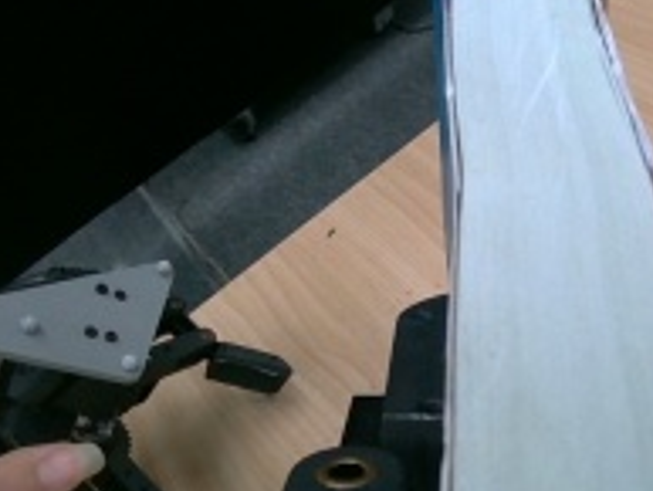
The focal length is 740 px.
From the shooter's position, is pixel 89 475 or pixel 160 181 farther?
pixel 160 181

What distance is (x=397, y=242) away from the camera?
447mm

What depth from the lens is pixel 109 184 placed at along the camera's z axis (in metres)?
1.47

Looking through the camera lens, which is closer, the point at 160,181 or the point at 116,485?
the point at 116,485

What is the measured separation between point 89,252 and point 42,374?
1.38 m

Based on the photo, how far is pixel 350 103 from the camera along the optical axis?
161.5 centimetres

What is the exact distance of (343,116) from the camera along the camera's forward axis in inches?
62.81

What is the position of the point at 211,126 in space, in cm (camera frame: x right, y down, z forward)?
(-22.2, -23.5, 157.2)

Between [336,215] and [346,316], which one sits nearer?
[346,316]

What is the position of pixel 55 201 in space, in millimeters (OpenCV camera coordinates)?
(-470, -74, 1421)

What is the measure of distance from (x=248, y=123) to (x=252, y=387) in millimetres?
1351

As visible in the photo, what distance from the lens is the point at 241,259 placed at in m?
1.43

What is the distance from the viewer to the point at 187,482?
0.40 metres

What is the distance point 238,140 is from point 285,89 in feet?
0.55

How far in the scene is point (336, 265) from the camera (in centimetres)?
45.7

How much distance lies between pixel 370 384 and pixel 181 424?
11.5 cm

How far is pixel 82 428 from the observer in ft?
1.07

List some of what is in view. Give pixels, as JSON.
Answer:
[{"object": "pale page block", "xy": [570, 343]}]
